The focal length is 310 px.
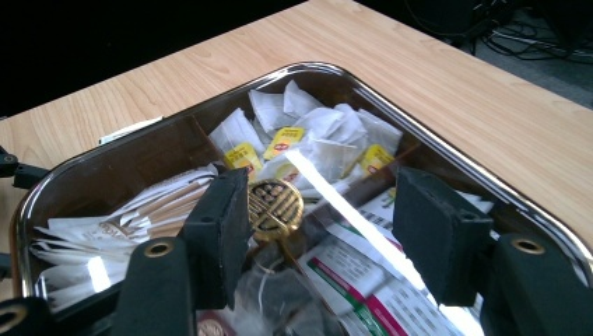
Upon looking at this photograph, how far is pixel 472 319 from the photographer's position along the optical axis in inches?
5.53

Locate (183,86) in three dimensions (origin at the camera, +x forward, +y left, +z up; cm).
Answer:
(36.0, 13.3, 9.7)

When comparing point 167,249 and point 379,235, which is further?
point 379,235

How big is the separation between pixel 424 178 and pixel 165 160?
0.692 feet

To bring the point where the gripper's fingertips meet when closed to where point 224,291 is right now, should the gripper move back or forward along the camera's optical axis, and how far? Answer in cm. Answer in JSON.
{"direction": "back", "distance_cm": 3.9}

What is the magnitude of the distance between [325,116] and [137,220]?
0.493 feet

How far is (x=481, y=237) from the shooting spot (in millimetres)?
70

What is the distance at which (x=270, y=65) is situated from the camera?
1.242ft

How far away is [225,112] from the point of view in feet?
0.82

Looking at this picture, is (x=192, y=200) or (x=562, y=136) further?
(x=562, y=136)

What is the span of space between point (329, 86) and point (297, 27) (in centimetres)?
21.3

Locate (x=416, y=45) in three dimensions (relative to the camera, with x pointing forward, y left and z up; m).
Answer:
(0.391, -0.155, 0.158)

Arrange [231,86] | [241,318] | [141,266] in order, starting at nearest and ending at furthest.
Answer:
[141,266]
[241,318]
[231,86]

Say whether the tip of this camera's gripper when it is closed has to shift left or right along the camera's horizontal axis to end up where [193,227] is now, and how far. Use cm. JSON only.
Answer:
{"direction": "left", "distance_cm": 3.2}

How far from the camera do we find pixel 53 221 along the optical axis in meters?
0.20

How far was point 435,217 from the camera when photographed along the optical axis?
0.08 metres

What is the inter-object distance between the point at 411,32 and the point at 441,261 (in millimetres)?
413

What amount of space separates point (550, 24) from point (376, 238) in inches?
73.76

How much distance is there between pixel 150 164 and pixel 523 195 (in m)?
0.25

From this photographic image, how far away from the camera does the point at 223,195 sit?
84 mm

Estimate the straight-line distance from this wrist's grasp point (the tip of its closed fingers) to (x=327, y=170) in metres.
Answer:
0.10

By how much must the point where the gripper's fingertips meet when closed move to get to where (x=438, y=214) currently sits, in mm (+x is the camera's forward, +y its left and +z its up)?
(-36, -27, -5)

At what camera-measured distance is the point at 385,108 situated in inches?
9.11

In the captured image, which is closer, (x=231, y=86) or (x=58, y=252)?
(x=58, y=252)

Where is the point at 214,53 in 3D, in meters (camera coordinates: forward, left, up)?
(0.402, 0.108, 0.151)

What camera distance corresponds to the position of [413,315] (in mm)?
147

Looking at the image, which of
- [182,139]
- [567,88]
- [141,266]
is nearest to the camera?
[141,266]
